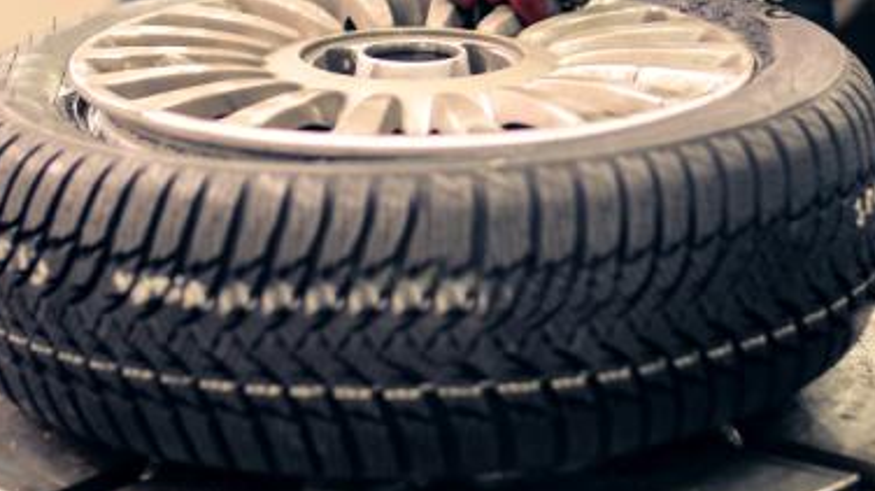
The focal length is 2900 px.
the black rubber tire @ (x=417, y=275) depth value (metres): 1.8
viewer distance to the silver wheel rim (metres): 2.1
the spot at pixel (x=166, y=233) distance from lens (metres): 1.9
straight-line distance the black rubber tire @ (x=417, y=275) to the silver wheel rim @ (x=396, y=73) (metres): 0.3
est. distance the spot at pixel (x=787, y=194) to the spot at pixel (x=166, y=233) (metres): 0.4
distance the spot at pixel (x=585, y=217) to the spot at pixel (x=89, y=299) (metres): 0.3
the spot at pixel (x=787, y=194) range from camera (metres): 1.9
measured depth of the spot at pixel (x=89, y=299) (metres): 1.9
